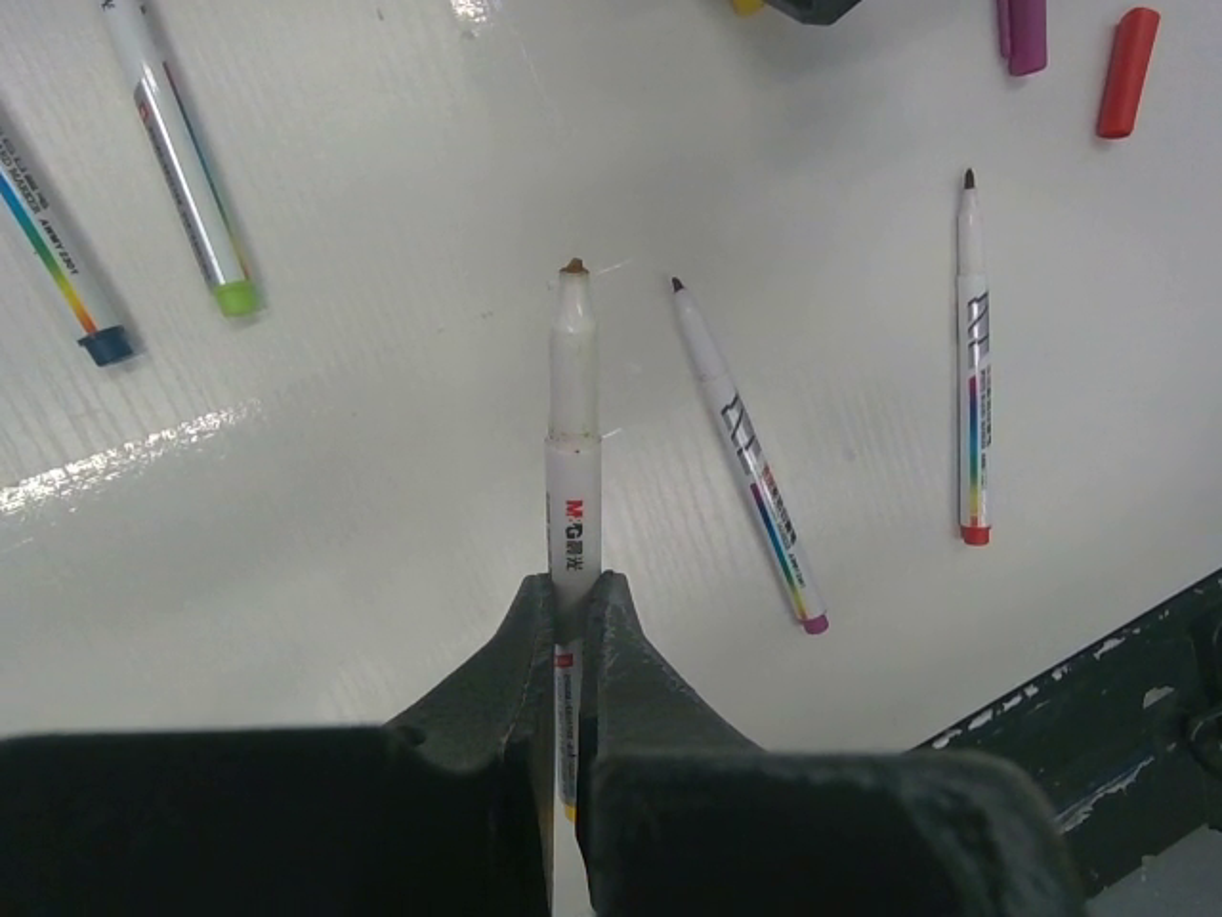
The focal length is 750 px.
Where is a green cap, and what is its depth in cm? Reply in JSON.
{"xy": [239, 300], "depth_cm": 19.3}
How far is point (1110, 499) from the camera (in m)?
0.306
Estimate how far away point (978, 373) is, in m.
0.266
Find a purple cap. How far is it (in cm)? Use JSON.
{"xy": [1033, 56], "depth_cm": 25.1}
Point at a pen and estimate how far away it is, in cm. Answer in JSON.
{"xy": [722, 400], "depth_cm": 23.9}
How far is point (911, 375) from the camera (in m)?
0.266
